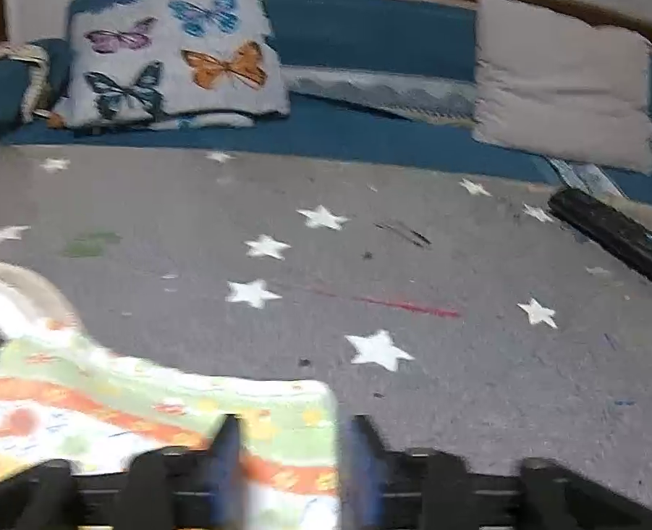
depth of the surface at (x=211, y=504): 0.3 ft
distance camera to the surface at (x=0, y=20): 5.8 ft
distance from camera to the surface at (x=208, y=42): 4.6 ft
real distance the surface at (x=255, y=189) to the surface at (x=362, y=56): 4.5 ft
